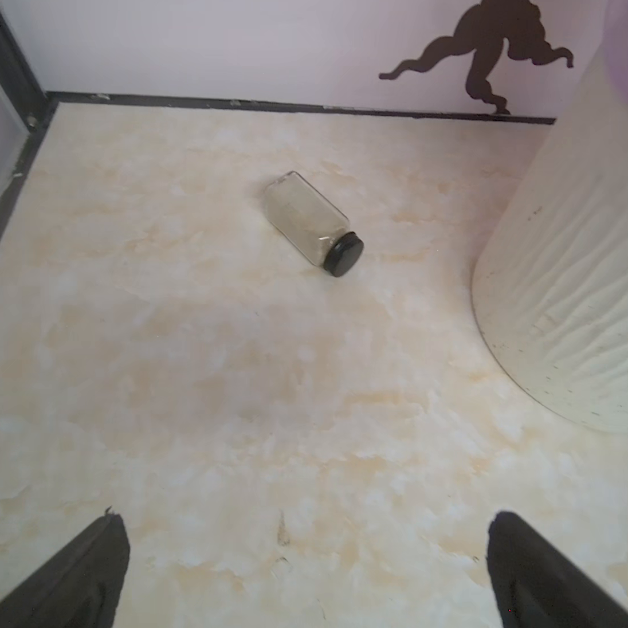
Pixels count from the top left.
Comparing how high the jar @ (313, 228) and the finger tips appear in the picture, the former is higher.
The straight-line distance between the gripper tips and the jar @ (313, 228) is 0.297 metres.
